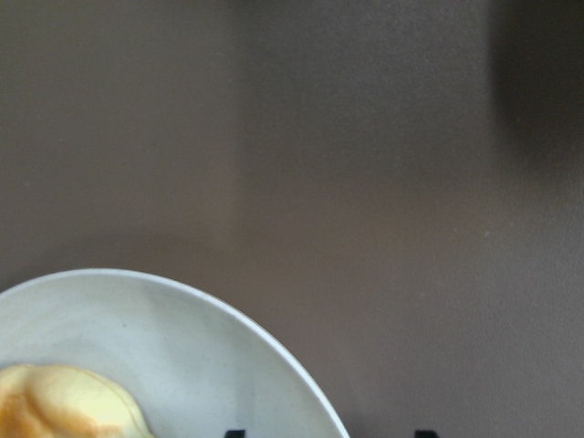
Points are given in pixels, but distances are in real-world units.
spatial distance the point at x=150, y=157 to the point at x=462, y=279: 13.4 centimeters
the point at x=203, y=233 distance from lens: 17.5 centimeters
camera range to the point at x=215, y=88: 17.4 centimeters
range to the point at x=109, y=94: 18.2 centimeters
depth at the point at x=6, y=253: 19.1 centimeters
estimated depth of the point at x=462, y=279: 15.6 centimeters
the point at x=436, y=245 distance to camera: 15.8 centimeters
